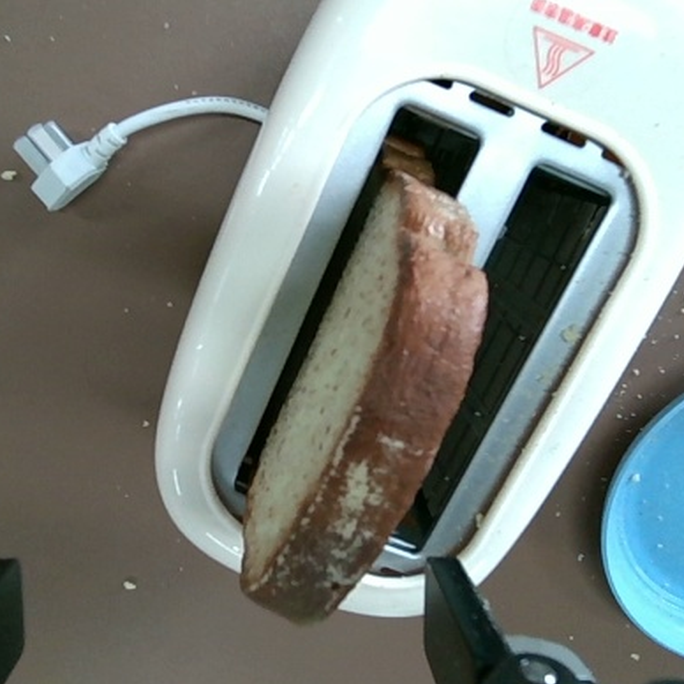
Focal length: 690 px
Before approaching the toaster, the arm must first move 71 mm right and 133 mm up.
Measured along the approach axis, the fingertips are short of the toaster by 22 mm.
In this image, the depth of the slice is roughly 131 mm.
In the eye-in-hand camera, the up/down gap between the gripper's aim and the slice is 49 mm up.
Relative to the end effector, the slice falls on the right.
